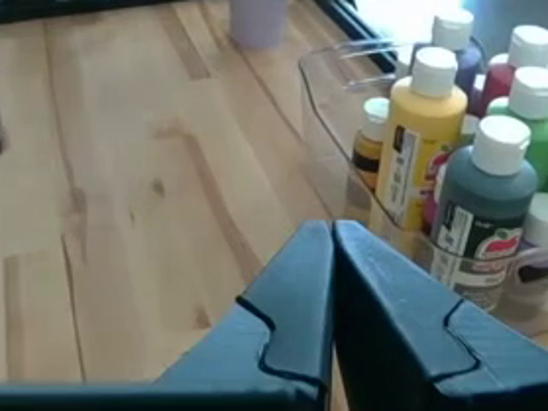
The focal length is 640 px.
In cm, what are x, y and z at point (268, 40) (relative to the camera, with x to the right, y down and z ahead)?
(-0.7, -19.3, 73.1)

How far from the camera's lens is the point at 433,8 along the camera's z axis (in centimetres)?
274.0

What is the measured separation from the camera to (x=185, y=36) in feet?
2.480

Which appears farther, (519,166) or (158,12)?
(158,12)

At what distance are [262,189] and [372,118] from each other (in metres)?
0.129

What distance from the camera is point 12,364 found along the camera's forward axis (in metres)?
0.415

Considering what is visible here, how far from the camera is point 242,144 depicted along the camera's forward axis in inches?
23.40

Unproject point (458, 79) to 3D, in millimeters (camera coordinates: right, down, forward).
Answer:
(130, -89, 441)

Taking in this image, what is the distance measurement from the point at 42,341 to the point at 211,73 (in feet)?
1.179

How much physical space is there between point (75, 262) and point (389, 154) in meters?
0.243

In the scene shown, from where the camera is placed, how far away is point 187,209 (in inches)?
20.77

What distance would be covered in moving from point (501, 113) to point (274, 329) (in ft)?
1.177

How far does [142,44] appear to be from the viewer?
2.415ft

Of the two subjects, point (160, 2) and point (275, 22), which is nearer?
point (275, 22)

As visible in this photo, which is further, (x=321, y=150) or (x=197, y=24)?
(x=197, y=24)

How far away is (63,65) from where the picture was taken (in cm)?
69.6

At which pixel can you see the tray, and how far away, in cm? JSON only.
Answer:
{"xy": [523, 238], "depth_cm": 37.9}

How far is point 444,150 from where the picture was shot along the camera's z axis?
409 mm
